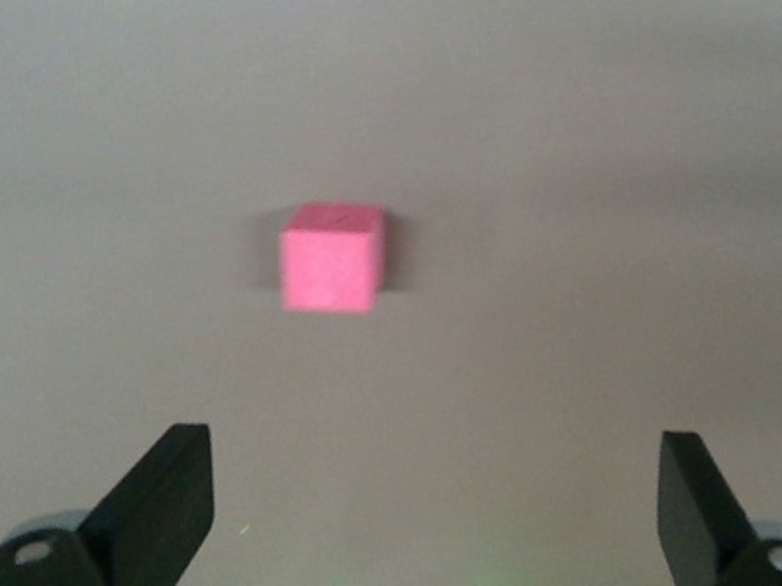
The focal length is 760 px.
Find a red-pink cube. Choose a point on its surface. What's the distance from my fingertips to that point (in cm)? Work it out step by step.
Where the fingertips would meet: at (436, 473), depth ~ 16.4 cm
Red-pink cube: at (332, 242), depth ~ 52.4 cm
Ahead = object depth - fingertip depth = 52.4 - 16.4 = 36.0 cm
Right of the fingertips ~ -9.4 cm
Down from the fingertips ~ -2.4 cm
Straight-line distance = sqrt(ahead**2 + right**2 + down**2) = sqrt(36.0**2 + (-9.4)**2 + (-2.4)**2) = 37.3 cm
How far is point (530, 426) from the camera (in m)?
0.629
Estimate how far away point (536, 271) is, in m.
0.590
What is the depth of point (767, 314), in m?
0.599
